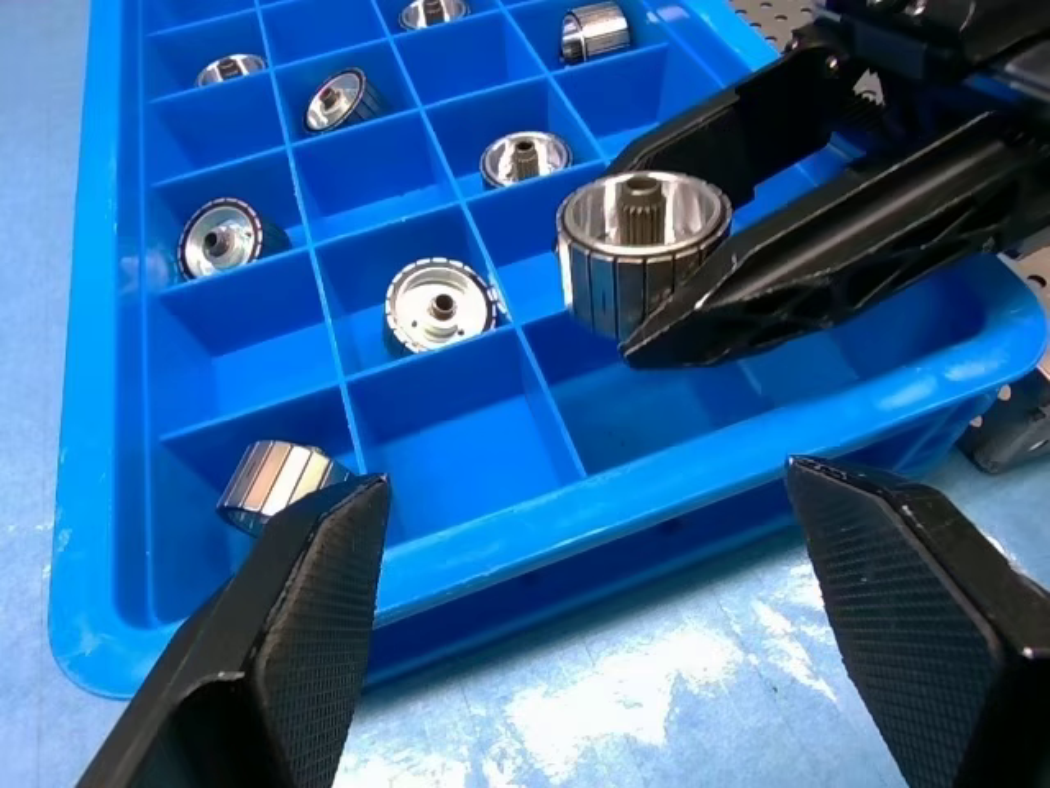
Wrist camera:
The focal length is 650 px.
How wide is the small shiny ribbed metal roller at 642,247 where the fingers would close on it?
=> roughly 40 millimetres
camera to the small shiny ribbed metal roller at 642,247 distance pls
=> roughly 138 millimetres
